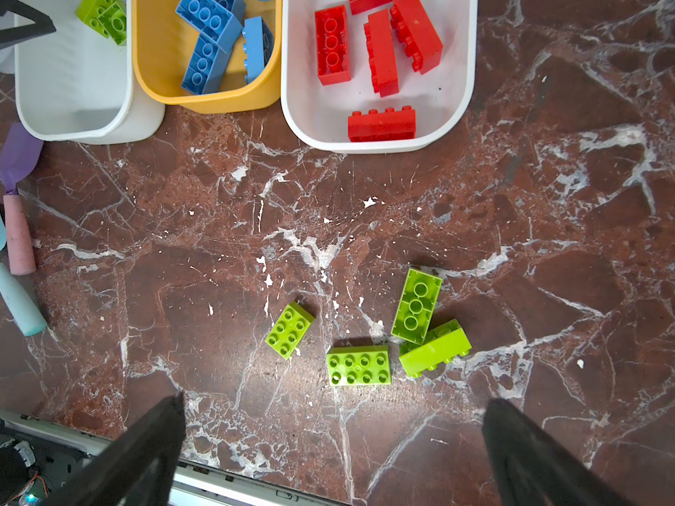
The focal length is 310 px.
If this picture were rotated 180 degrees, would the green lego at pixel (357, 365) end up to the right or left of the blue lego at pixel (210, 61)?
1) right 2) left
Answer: 2
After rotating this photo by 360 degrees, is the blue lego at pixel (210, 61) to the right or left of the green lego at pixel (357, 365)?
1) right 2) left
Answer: 2
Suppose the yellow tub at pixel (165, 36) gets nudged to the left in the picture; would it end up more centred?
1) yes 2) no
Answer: 2
